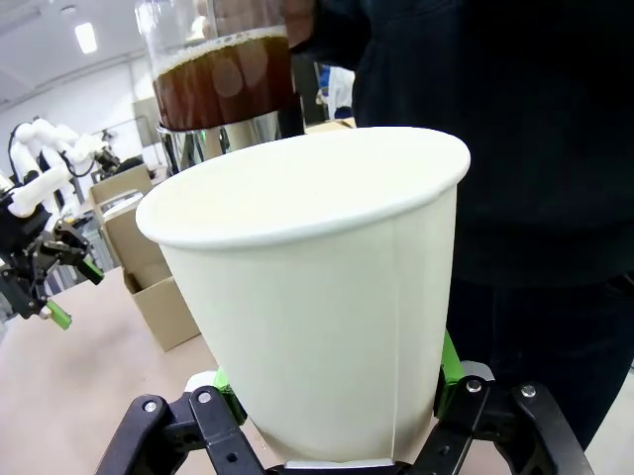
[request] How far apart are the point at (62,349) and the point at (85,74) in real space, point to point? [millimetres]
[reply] 6059
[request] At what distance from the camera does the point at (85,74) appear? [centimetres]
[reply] 455.0
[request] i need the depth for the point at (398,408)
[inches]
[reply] 3.5
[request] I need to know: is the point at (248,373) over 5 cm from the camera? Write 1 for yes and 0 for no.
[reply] 1
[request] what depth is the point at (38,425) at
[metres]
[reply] 0.313
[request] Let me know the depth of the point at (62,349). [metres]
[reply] 0.467
